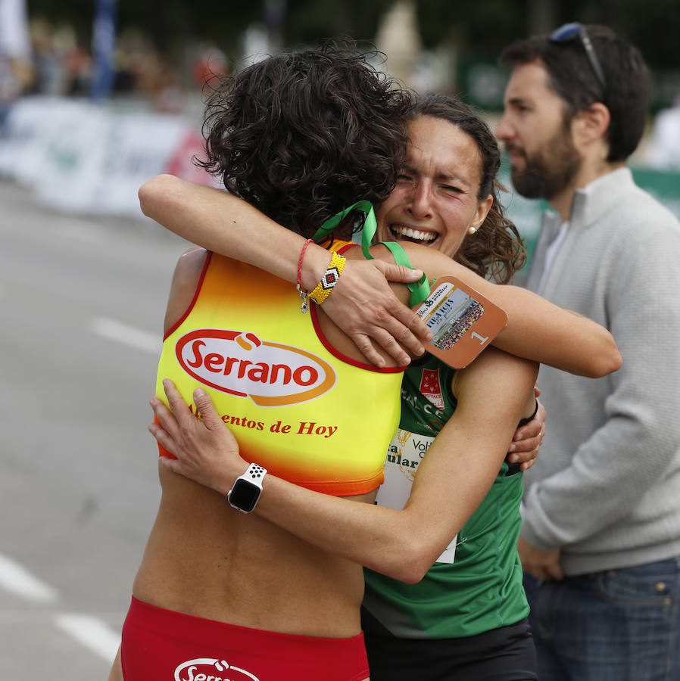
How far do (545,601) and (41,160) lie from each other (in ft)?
104

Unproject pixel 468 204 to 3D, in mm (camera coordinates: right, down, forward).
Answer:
(278, -295, 4492)

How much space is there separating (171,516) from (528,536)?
1.90m

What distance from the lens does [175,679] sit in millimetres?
4012

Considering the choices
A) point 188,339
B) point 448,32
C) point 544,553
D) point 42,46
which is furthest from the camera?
point 448,32

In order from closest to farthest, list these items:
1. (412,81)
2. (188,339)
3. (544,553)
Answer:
(188,339), (544,553), (412,81)

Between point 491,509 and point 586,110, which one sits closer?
point 491,509

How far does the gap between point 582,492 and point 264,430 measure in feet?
6.29

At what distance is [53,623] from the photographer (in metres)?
8.71

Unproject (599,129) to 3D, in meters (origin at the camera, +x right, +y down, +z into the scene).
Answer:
(0.82, -0.67, 6.55)

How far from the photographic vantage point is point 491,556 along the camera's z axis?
4.47 meters

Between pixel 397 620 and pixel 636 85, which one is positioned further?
pixel 636 85

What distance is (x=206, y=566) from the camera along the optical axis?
3963 millimetres

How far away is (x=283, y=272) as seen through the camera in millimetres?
3814

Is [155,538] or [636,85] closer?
[155,538]

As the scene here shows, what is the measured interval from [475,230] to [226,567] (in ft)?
3.76

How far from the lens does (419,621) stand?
4.45 metres

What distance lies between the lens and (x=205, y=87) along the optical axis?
15.6 feet

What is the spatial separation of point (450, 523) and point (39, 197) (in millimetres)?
32795

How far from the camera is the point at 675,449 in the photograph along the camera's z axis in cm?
546

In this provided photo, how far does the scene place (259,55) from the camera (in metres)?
4.85

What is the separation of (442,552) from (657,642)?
5.74 feet

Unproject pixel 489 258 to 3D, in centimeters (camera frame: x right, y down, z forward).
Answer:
(37, -20, 506)
